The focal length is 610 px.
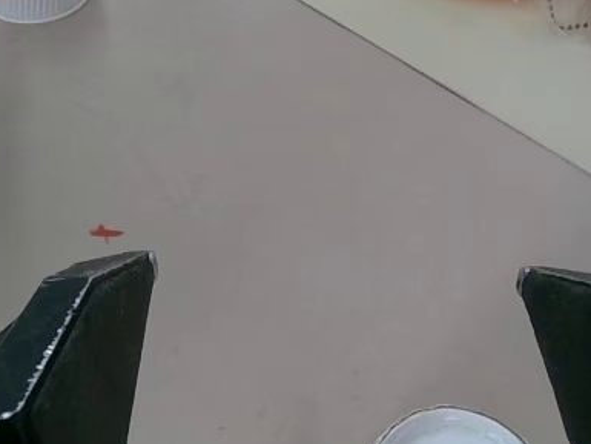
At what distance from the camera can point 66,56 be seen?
0.393 m

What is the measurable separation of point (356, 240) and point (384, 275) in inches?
0.97

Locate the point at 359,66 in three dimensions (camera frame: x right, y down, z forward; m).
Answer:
(0.042, -0.101, 0.399)

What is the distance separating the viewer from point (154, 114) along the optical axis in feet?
1.187

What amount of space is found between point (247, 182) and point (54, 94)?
0.137 metres

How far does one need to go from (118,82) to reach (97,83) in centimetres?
1.3

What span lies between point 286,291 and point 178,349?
0.187 feet

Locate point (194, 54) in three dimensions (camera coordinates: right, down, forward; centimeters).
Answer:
(-6.5, -10.9, 39.9)

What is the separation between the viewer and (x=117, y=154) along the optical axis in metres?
0.340

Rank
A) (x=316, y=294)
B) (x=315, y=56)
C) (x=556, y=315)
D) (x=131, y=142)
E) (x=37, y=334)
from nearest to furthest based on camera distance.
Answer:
(x=37, y=334)
(x=556, y=315)
(x=316, y=294)
(x=131, y=142)
(x=315, y=56)

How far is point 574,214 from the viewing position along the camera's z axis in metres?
0.328

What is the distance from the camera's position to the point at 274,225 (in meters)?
0.314

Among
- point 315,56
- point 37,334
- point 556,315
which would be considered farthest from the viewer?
point 315,56

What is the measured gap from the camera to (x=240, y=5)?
0.437m

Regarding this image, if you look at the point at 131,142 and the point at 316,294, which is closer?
the point at 316,294

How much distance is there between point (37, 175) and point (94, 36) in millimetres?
126

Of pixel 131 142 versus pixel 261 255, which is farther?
pixel 131 142

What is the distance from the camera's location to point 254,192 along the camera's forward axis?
32.8 cm

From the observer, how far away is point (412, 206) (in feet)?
1.070

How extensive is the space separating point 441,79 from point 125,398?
35.0 cm

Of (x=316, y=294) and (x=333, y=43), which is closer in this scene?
(x=316, y=294)

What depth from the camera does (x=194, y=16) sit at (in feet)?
1.399

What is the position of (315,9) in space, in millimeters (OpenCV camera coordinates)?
(14, -150, 437)
